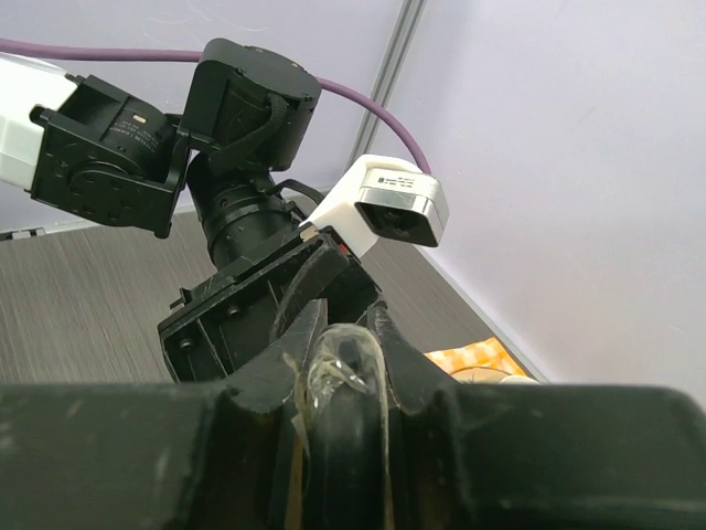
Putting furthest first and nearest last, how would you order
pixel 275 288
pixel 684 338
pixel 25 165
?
pixel 684 338, pixel 25 165, pixel 275 288

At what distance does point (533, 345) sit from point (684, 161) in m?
0.372

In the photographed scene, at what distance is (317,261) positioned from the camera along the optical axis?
0.200 metres

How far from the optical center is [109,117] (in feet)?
0.818

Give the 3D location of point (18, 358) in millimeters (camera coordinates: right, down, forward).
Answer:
(-398, 111, 506)

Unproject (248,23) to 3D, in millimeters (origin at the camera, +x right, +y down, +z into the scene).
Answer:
(-164, -373, 664)

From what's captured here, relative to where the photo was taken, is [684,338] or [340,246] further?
[684,338]

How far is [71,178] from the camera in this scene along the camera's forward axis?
9.42 inches

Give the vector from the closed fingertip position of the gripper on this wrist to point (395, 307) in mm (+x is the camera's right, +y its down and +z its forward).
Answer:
(75, 57, 613)

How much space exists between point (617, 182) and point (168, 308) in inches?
26.29

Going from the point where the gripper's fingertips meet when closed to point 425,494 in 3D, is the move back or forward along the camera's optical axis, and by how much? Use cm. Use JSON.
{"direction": "back", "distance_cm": 10.2}

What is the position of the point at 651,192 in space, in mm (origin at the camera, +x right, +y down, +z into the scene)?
(404, -98, 582)

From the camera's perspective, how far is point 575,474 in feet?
0.098

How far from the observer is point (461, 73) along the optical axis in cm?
77.0

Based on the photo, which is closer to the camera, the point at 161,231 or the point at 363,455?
the point at 363,455

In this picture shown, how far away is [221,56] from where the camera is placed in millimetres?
221

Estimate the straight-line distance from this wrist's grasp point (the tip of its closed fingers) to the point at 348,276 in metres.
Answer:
0.075

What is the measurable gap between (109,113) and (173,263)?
0.459m

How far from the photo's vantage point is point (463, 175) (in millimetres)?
814

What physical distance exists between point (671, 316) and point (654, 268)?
69 millimetres

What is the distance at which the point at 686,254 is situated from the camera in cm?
56.6

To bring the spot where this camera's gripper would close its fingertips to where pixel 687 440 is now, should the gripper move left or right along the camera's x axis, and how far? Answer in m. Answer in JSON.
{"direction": "right", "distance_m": 0.027}

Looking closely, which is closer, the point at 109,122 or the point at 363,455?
the point at 363,455

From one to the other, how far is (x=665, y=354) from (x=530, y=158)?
355 millimetres

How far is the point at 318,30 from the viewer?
737 millimetres

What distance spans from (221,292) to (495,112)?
669 millimetres

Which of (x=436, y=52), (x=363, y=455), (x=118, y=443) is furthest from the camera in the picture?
(x=436, y=52)
